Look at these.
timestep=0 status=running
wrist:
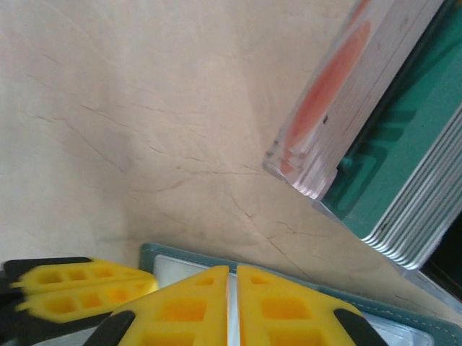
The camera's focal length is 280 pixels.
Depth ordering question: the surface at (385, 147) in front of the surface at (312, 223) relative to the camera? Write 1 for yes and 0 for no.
1
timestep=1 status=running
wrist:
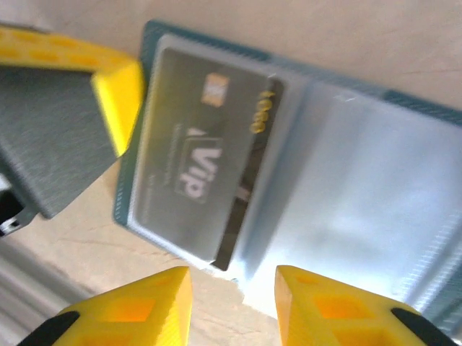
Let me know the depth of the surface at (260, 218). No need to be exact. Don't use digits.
twelve centimetres
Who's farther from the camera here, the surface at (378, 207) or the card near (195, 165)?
the card near (195, 165)
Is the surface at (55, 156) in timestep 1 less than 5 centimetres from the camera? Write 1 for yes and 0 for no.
0
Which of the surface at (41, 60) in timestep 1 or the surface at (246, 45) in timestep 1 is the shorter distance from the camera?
the surface at (41, 60) in timestep 1
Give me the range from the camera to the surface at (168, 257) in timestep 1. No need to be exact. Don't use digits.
sixteen centimetres
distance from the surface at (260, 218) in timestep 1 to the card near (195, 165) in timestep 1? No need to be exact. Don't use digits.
four centimetres
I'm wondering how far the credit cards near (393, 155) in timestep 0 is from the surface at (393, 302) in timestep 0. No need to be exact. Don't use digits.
nine centimetres
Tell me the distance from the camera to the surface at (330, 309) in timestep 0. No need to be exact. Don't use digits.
six centimetres
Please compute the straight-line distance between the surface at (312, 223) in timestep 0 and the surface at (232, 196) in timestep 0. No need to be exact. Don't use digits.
four centimetres
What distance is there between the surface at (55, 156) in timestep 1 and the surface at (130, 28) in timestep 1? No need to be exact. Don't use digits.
seven centimetres
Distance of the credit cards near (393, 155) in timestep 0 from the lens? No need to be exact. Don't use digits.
seven centimetres
